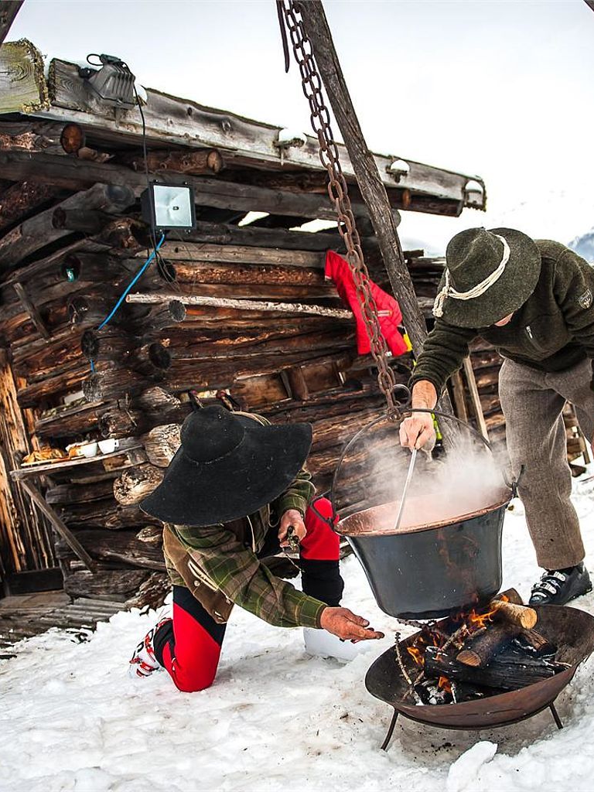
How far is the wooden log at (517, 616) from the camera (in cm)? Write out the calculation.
Edges: (492, 604), (537, 621)
Real size ≈ 17.1 cm
Size in pixels = √((537 - 492)² + (621 - 604)²) = 48 px
Focal length ≈ 710 px
Distance = focal length × real size / size in pixels = 710 × 17.1 / 48 = 252.9 cm
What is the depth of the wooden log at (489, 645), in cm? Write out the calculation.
Edges: (463, 665), (508, 623)
Real size ≈ 22.0 cm
Size in pixels = √((508 - 463)² + (665 - 623)²) = 62 px
Distance = focal length × real size / size in pixels = 710 × 22.0 / 62 = 251.9 cm
